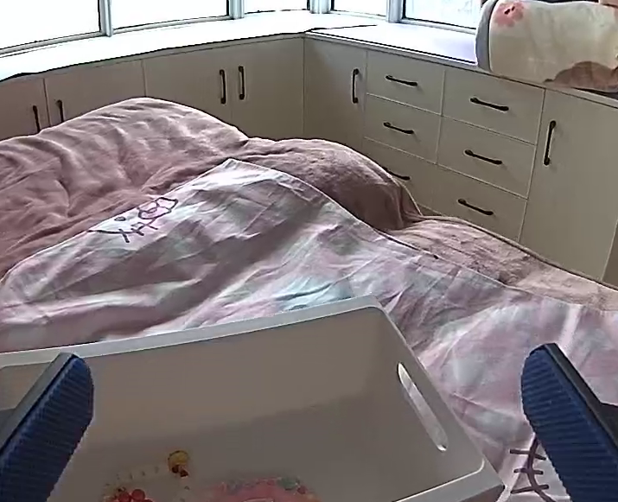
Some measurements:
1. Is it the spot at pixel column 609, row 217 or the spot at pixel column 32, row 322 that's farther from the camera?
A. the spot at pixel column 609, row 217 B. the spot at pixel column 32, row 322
A
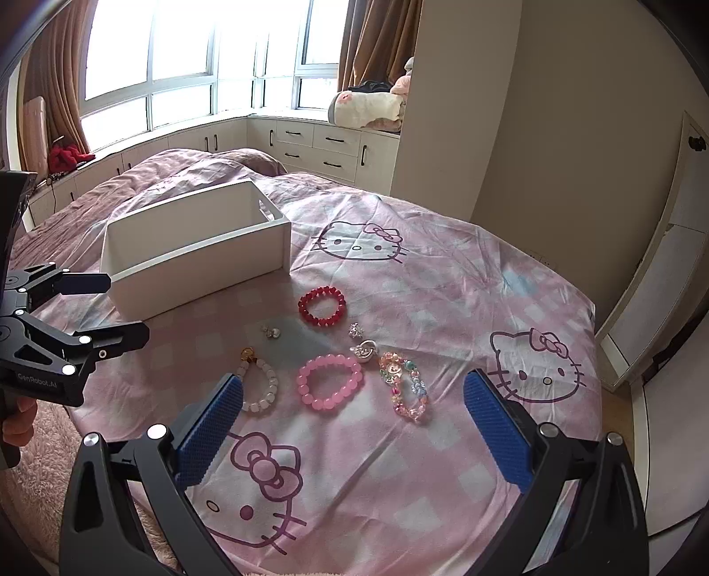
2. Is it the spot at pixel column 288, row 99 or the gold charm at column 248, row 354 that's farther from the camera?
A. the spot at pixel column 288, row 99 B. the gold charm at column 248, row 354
A
